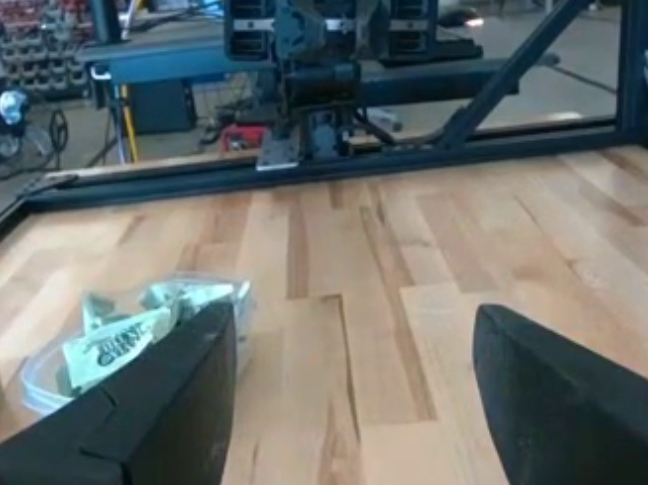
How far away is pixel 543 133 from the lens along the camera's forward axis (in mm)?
601

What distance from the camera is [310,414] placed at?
304 mm

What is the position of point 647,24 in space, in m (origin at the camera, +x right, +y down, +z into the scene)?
(0.289, -0.196, 0.576)

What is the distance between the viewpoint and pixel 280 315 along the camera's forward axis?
37.5 centimetres

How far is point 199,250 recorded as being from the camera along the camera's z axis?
452mm

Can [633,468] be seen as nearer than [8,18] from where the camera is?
Yes

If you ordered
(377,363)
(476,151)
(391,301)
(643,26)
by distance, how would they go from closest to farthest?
(377,363)
(391,301)
(476,151)
(643,26)

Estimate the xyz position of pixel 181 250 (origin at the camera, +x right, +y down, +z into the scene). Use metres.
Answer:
(-0.102, 0.005, 0.454)

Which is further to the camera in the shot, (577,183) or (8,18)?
(8,18)

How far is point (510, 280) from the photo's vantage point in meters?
0.383

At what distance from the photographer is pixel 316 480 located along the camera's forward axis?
0.270m

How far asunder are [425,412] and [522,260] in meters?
0.144

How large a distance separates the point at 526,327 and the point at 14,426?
298 millimetres

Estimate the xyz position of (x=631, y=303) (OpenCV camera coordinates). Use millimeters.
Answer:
(165, 33, 353)

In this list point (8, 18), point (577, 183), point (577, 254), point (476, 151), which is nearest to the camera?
point (577, 254)

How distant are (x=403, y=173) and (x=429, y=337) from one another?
0.217 m

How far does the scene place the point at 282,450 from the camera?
286 mm

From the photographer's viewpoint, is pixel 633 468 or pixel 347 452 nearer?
pixel 633 468

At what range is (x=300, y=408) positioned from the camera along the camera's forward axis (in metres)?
0.308

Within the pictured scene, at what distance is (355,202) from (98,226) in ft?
0.674

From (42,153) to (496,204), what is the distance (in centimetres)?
301.0

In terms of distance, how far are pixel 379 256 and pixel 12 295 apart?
0.246 m

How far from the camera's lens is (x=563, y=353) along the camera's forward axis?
8.6 centimetres
